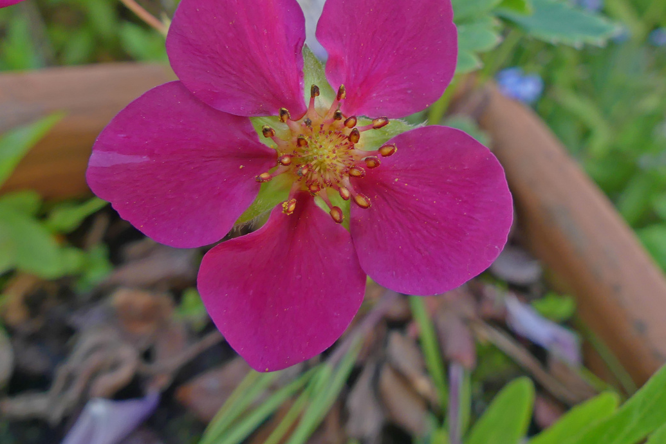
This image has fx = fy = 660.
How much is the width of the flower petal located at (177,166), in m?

0.012m

